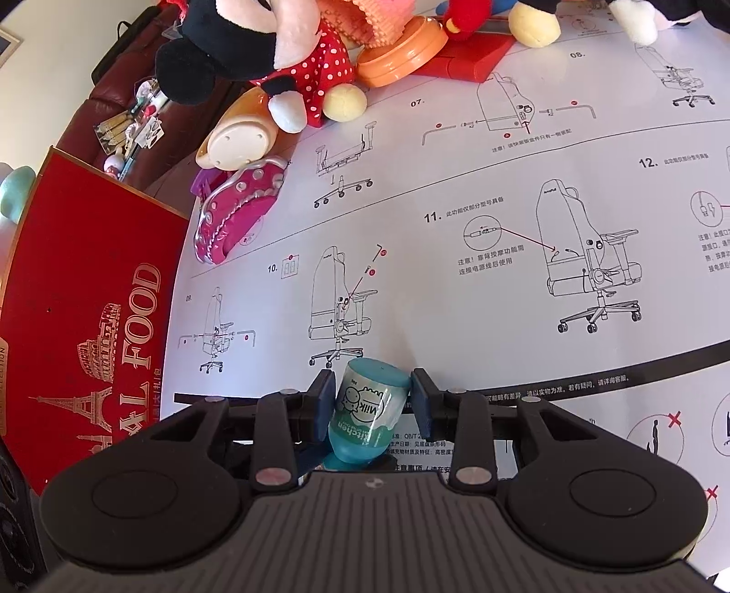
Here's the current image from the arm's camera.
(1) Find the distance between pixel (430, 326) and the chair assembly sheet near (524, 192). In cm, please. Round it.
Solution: Somewhere around 9 cm.
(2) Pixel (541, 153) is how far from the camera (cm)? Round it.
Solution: Pixel (541, 153) sits about 17 cm away.
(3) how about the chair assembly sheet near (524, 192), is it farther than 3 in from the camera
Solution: yes
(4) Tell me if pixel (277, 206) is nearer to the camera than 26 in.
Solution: yes
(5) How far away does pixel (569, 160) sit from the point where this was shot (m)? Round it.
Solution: 0.16 m, roughly.
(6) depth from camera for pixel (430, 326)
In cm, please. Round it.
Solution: About 18 cm.
